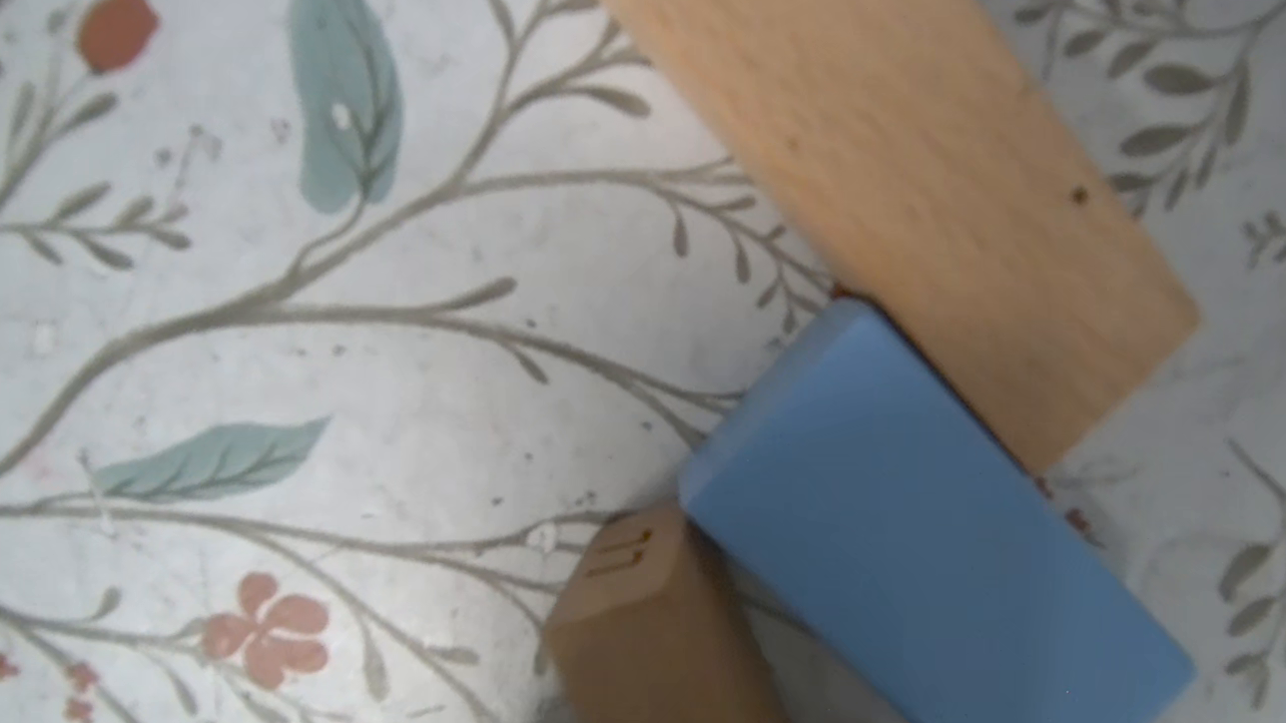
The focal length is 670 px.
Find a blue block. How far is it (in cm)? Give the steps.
Position in the image: (854, 485)
Endpoints: (844, 659), (1026, 477)
Size in the image = √((1026 − 844)² + (659 − 477)²) = 257 px
Actual size ≈ 2.9 cm
Depth = focal length × actual size / size in the image = 670 × 2.9 / 257 = 7.6 cm
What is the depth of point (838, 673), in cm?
9.7
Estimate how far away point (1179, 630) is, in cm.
9.8
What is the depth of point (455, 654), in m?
0.092
